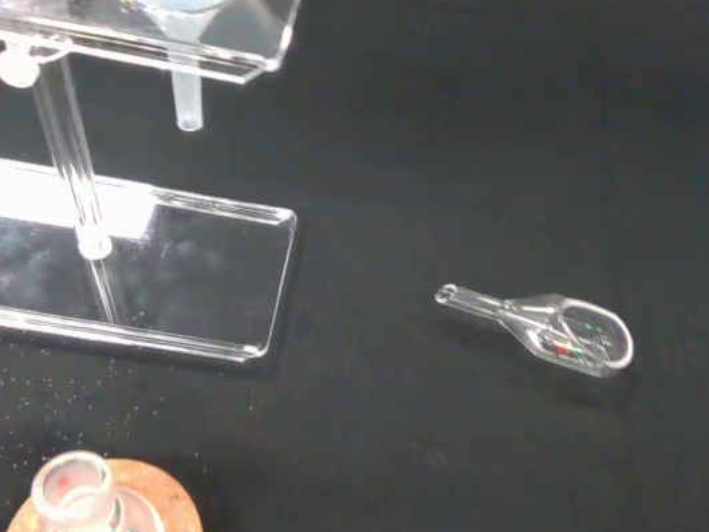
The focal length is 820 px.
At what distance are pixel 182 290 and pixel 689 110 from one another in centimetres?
36.4

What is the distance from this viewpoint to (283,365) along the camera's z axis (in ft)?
1.369

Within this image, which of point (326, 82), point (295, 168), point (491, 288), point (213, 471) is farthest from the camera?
point (326, 82)

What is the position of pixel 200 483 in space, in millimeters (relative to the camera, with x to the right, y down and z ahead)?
(-71, 100, 379)

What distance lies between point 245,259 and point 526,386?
0.165 m

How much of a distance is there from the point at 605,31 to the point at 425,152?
0.629ft

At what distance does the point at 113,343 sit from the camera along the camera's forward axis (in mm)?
414

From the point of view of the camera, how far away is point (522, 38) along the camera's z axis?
585mm

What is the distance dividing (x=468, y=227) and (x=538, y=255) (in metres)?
0.044

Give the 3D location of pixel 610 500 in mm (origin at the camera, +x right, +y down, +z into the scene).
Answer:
(124, 114, 394)

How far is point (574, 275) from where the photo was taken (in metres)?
0.470

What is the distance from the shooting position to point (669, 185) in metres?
0.519

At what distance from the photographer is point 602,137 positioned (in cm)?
53.7

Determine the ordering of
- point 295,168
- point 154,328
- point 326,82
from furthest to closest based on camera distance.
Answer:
point 326,82, point 295,168, point 154,328

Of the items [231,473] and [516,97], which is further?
[516,97]

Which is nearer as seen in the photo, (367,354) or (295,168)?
(367,354)

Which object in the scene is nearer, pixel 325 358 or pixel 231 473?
pixel 231 473

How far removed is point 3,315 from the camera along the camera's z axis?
1.365 ft

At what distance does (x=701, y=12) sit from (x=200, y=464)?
50.3 centimetres

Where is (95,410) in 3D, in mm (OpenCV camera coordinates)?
(-123, 69, 394)

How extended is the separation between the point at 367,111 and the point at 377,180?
57 millimetres

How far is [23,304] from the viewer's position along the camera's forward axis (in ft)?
1.379

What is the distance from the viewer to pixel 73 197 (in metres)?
0.396
